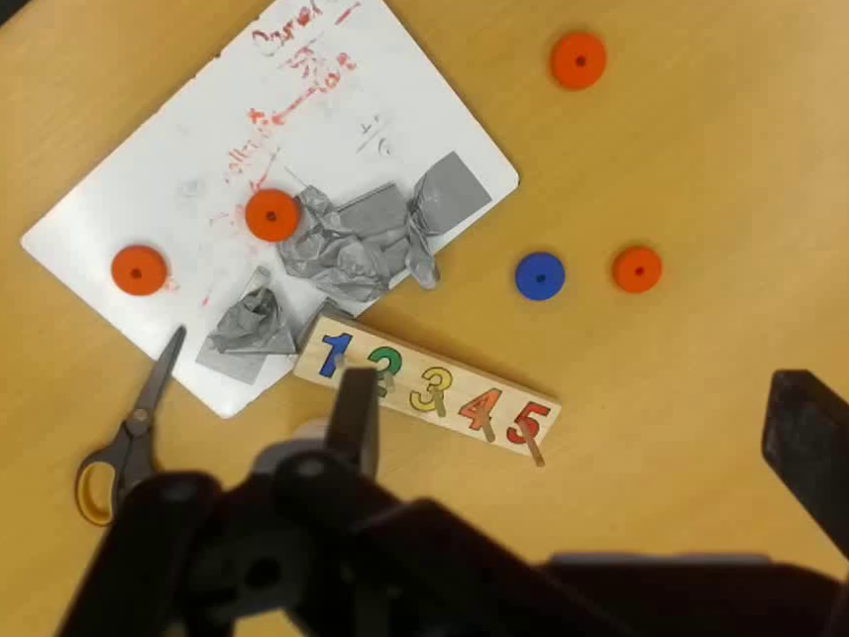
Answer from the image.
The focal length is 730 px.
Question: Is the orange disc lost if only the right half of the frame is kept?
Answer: Yes

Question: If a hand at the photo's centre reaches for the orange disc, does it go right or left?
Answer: Left

